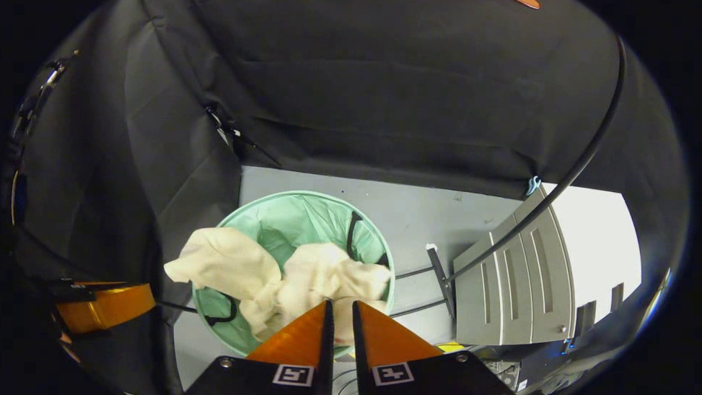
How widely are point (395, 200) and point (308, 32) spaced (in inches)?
33.58

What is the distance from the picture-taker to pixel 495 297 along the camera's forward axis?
0.459 meters

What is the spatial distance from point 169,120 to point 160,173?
0.760 ft

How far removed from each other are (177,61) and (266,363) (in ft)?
3.356

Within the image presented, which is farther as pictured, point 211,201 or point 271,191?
point 271,191

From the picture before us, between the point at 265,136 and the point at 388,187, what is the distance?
0.645m

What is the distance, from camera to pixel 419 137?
2.776 feet

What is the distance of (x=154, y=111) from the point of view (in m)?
0.536

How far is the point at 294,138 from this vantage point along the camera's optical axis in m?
0.973

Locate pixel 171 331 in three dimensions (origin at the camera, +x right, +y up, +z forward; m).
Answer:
(-0.724, -0.626, 0.547)

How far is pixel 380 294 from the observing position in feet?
1.065

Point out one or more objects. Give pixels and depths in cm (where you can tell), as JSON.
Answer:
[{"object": "hamper", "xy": [278, 203], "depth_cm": 50.5}, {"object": "grey floor", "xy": [422, 224], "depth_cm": 95.5}, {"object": "grey cabinet", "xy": [509, 296], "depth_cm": 40.9}, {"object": "garment", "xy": [308, 280]}]

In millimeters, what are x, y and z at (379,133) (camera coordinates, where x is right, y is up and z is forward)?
(115, 282, 863)

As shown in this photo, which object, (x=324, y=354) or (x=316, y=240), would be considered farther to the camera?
(x=316, y=240)

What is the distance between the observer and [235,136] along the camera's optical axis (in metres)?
0.999

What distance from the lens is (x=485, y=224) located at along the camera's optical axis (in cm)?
96.3

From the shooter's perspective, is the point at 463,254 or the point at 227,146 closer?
the point at 463,254

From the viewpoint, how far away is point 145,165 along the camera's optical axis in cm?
55.1
